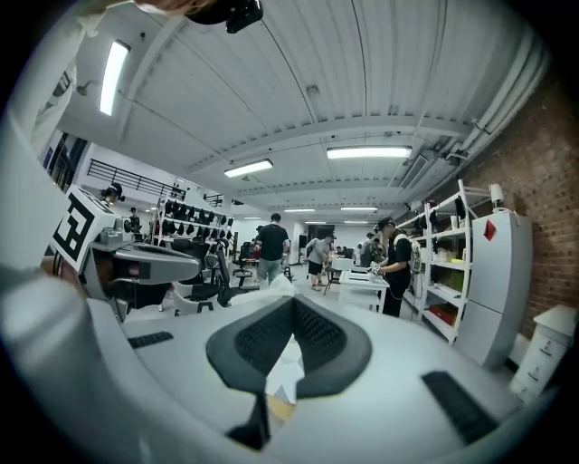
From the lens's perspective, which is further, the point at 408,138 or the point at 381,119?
the point at 408,138

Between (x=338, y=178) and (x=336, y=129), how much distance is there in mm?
1825

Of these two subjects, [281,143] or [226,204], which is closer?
[281,143]

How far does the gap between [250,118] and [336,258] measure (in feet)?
10.47

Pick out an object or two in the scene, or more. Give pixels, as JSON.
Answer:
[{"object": "patterned cloth", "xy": [284, 368]}]

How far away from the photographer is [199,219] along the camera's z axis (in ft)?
10.12

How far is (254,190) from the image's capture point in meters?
4.43

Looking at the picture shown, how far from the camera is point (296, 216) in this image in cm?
535.7

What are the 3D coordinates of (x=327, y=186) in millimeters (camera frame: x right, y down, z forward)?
(898, -1130, 3495)

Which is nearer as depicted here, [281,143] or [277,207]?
[281,143]

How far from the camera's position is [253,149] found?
2094mm

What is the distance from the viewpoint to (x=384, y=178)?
286.8cm

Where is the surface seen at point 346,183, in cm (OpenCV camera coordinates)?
(133.4, -116.2, 329.9)

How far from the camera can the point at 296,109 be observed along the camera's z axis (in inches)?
57.08

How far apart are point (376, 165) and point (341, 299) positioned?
103.71 inches

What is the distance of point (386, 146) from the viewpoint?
1445 mm

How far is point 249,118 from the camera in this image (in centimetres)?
161.0

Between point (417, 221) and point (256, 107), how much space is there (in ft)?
10.74
